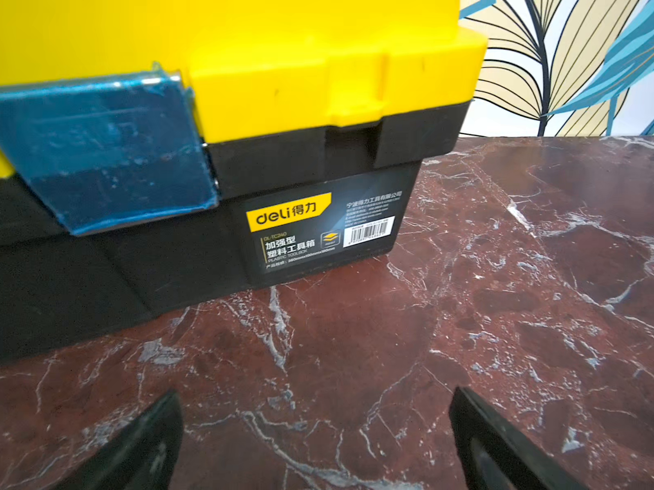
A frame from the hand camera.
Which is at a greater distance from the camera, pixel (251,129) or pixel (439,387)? Pixel (439,387).
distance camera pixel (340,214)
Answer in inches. Around 7.5 in.
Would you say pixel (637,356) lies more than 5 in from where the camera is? Yes.
